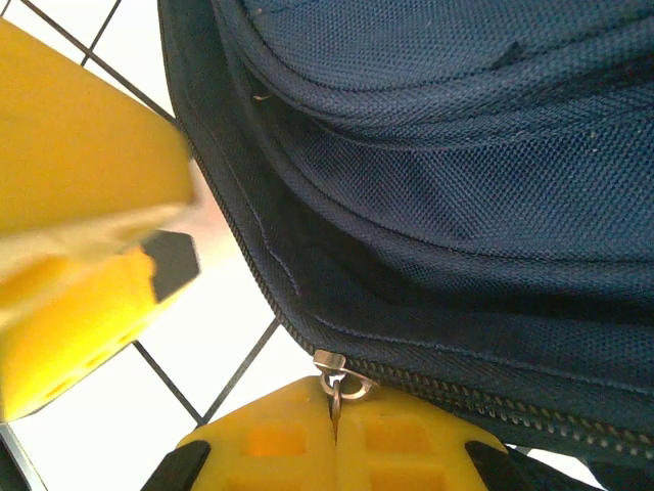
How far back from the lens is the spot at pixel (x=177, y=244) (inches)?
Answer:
4.9 in
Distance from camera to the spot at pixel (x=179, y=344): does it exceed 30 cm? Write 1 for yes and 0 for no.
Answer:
0
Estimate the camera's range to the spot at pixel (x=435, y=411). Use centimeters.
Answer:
7.1 cm
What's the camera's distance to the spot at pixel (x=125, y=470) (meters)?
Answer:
0.197 m
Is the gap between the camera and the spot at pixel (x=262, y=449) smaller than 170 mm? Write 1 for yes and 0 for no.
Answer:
1
